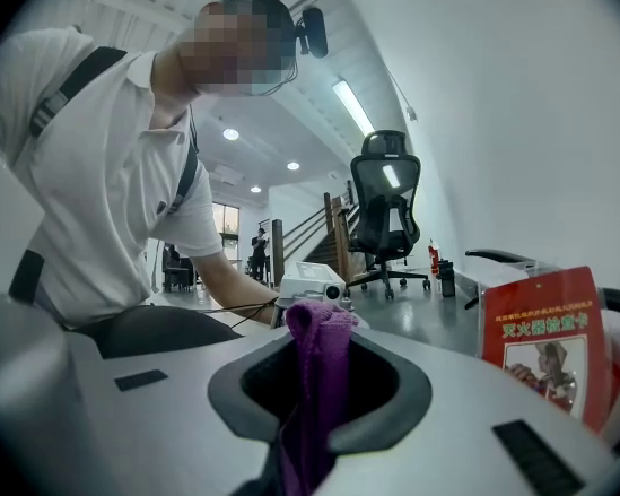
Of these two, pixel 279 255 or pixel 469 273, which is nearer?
pixel 469 273

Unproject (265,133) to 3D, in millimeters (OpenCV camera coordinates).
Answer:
(-789, -1937, 2563)

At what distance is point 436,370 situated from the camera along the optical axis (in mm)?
51

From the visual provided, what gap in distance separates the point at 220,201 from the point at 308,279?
5.00 meters

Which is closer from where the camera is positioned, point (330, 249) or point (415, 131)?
point (415, 131)

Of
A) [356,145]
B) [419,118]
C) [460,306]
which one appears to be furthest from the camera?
[356,145]

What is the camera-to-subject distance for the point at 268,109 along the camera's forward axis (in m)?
2.06

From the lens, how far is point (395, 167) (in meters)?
0.94

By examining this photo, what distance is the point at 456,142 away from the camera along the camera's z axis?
0.38 meters

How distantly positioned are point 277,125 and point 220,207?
9.650 ft

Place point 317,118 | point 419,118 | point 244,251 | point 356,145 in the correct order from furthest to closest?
point 244,251, point 356,145, point 317,118, point 419,118

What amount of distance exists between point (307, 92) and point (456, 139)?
2041mm

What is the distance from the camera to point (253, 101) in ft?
6.28

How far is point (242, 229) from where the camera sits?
14.807 feet

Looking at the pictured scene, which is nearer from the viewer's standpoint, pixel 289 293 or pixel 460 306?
pixel 289 293

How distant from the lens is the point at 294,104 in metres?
1.74

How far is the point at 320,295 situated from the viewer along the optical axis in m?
0.21

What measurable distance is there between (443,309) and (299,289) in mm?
692

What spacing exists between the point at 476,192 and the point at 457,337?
41.7 cm

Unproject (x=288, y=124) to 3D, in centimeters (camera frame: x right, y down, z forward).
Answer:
(-37.8, -195.4, 235.8)

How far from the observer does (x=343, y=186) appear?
4.30 meters

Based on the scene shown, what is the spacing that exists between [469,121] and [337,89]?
179.9 centimetres

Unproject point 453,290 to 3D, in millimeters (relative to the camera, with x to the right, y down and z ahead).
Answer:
(717, 228, 684)
